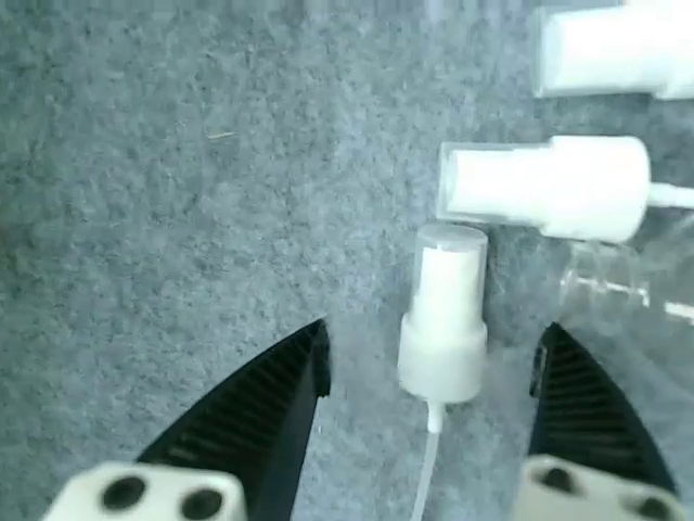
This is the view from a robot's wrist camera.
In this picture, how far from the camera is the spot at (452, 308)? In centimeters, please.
12.8

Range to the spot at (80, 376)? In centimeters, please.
18.1

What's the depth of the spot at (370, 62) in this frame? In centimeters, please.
12.4

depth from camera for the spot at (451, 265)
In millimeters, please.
124

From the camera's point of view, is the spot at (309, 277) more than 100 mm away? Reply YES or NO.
YES.

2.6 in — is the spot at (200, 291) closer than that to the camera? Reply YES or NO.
NO.

